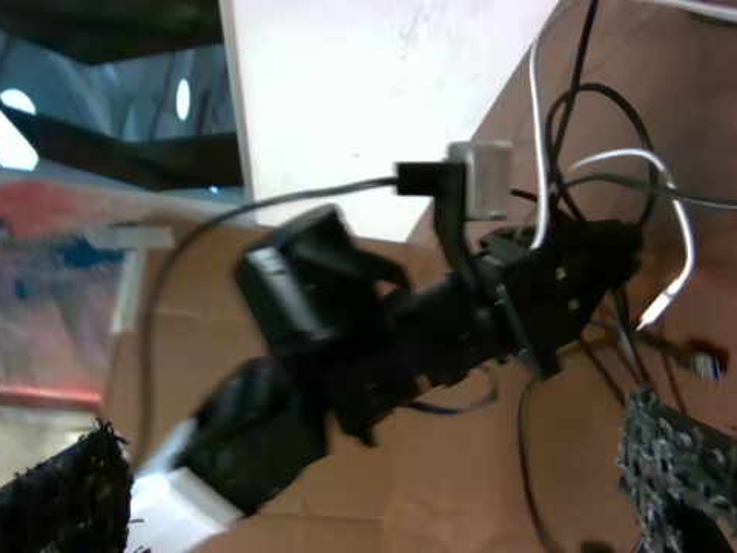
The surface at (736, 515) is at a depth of sixty-four millimetres.
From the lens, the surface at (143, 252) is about one thousand ninety-four millimetres away.
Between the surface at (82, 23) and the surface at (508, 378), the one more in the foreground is the surface at (508, 378).
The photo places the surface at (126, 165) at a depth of one thousand eighty millimetres.
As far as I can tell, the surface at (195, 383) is one thousand twenty-six millimetres from the camera.
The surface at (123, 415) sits nine hundred eighty-seven millimetres from the camera.
